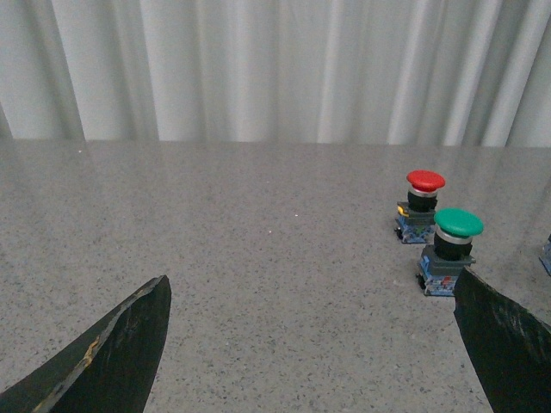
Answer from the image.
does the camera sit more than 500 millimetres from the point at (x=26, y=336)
No
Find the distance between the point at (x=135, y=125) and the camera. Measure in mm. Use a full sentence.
The point at (x=135, y=125) sits 697 millimetres from the camera.
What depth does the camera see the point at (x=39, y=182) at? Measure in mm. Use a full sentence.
Seen from the camera, the point at (x=39, y=182) lies at a depth of 518 millimetres.
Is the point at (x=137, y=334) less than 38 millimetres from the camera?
No
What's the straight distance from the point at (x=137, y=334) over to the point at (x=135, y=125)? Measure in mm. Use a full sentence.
The segment joining the point at (x=137, y=334) and the point at (x=135, y=125) has a length of 698 millimetres.
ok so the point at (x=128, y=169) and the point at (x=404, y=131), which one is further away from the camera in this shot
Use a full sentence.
As for the point at (x=128, y=169) and the point at (x=404, y=131), the farther away is the point at (x=404, y=131).
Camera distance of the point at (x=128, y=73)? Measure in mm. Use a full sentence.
The distance from the camera to the point at (x=128, y=73) is 645 millimetres.
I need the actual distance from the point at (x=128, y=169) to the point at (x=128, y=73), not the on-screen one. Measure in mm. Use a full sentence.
The 3D distance between the point at (x=128, y=169) and the point at (x=128, y=73) comes to 211 millimetres.
